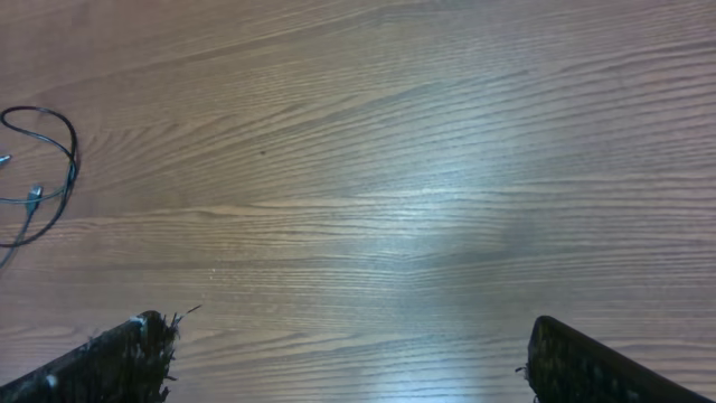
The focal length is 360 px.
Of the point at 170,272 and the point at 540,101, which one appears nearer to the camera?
the point at 540,101

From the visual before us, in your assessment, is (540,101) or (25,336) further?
(25,336)

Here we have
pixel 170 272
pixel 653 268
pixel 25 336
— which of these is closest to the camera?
pixel 653 268

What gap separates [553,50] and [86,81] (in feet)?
2.11

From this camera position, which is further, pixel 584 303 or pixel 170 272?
pixel 170 272

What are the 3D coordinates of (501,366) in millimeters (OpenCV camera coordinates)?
(157, 178, 385)

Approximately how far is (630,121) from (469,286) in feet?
0.76

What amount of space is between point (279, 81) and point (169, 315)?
1.146ft

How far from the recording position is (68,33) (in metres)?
0.56

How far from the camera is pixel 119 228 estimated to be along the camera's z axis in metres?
0.52

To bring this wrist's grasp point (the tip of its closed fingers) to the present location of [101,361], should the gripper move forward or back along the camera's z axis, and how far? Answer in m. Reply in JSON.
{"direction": "back", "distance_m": 0.027}

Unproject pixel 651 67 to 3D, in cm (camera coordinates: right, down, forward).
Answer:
(29.6, -13.2, 35.8)

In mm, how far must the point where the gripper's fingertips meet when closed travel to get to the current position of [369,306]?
341

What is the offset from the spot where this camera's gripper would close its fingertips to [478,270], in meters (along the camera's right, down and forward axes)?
(0.134, 0.042, 0.299)

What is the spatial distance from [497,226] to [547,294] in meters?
0.09

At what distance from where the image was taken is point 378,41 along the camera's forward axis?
1.414ft

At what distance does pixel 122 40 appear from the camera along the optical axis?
0.53m

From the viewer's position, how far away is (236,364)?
0.47m

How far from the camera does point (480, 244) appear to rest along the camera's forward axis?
394mm

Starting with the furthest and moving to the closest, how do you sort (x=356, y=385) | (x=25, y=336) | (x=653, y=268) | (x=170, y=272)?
(x=25, y=336) → (x=170, y=272) → (x=356, y=385) → (x=653, y=268)

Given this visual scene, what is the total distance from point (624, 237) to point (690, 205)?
6.4 cm

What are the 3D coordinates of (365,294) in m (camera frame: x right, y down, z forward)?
(0.012, 0.111, 0.425)

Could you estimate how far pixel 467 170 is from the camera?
0.40 meters

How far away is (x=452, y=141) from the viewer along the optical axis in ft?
1.33

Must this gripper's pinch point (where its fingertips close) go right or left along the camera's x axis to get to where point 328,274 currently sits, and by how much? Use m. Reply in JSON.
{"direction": "left", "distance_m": 0.032}

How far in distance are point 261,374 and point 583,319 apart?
376 mm

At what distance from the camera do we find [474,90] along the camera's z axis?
0.40 m
